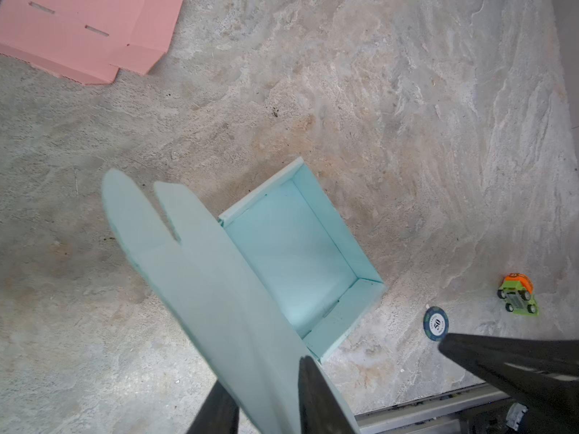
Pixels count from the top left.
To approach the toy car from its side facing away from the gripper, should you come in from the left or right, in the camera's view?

right

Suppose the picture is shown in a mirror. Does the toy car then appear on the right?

no

